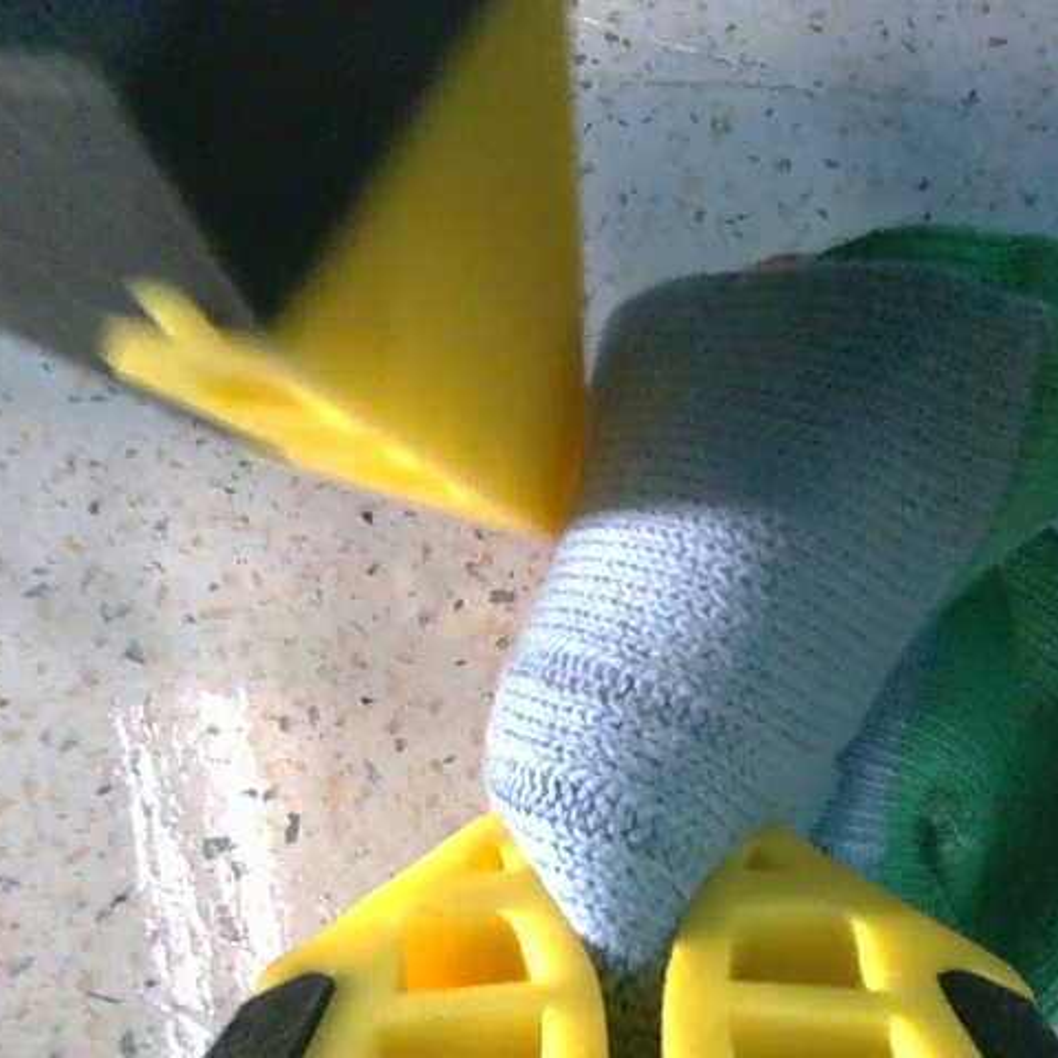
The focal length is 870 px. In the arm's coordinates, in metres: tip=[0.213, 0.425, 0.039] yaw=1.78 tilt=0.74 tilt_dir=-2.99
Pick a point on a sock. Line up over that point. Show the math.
Sock: at (1032, 783)
Going straight down, the gripper lands at: (624, 840)
Gap right in the picture ≈ 0.061 m
Gap up in the picture ≈ 0.007 m
Picture right, in the arm's axes = (cos(yaw), sin(yaw)) = (cos(1.78), sin(1.78)) = (-0.208, 0.978)
Picture up, in the arm's axes = (-sin(yaw), cos(yaw)) = (-0.978, -0.208)
Move = gap right · picture right + gap up · picture up = 0.061 · (-0.208, 0.978) + 0.007 · (-0.978, -0.208) = (-0.020, 0.058) m
New position = tip + move = (0.213, 0.425) + (-0.020, 0.058) = (0.193, 0.483) m
Distance to move = √((-0.020)² + 0.058²) = 0.061 m
Already lined up (within 0.02 m)? 0.061 ≥ 0.02, so no
